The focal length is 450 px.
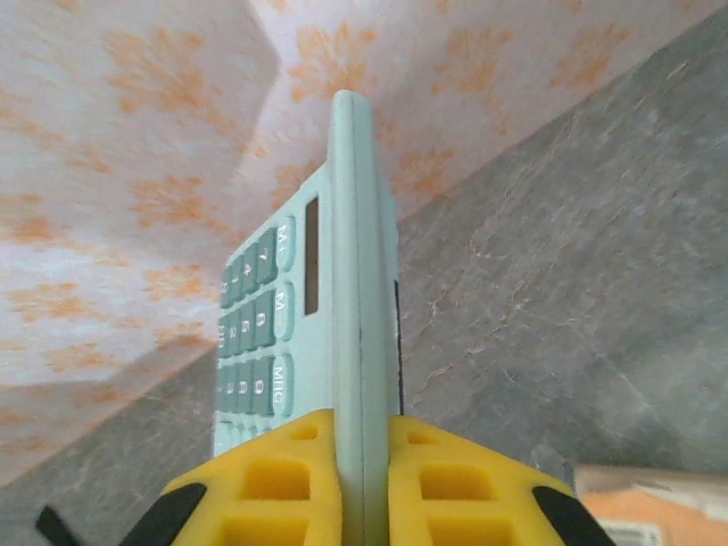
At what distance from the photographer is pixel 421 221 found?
386 millimetres

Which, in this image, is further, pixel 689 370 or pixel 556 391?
pixel 556 391

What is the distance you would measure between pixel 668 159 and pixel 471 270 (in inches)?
6.00

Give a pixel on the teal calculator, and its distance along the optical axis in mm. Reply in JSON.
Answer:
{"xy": [314, 307], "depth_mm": 115}

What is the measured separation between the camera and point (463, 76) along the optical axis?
0.295m

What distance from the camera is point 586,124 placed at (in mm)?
337

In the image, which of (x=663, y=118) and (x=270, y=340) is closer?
(x=270, y=340)

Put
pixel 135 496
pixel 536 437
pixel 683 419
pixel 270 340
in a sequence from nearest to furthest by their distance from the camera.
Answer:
pixel 270 340
pixel 683 419
pixel 536 437
pixel 135 496

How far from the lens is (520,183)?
1.146ft

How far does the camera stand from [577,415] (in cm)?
27.8

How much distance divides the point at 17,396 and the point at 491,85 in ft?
1.711

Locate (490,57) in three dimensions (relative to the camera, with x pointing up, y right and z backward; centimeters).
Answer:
(13.9, 8.0, -29.0)

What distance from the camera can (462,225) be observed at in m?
0.364

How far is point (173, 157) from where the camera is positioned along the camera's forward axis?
277 millimetres

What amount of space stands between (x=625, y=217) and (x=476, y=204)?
10.9 cm

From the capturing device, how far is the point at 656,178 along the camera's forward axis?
299 millimetres

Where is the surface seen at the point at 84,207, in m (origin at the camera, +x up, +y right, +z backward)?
(0.040, -0.184, -0.286)

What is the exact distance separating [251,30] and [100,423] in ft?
1.636
